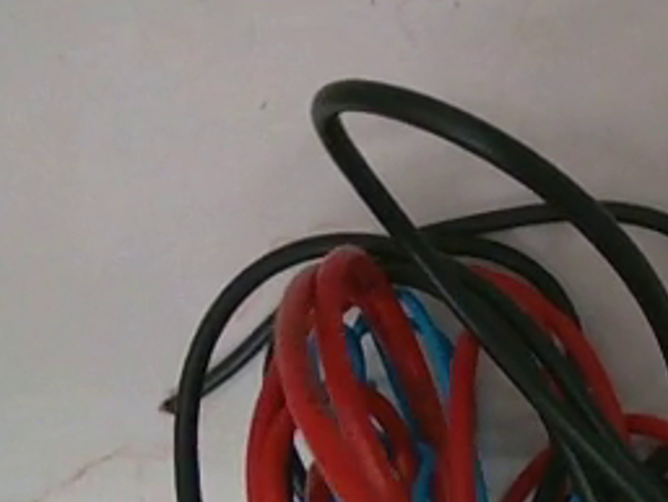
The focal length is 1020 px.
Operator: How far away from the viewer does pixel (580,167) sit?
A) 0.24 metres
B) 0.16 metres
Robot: B
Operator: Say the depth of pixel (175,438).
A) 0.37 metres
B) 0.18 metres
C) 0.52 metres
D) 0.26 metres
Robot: B
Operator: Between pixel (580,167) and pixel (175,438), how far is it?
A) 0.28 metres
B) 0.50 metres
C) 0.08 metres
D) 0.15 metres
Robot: C
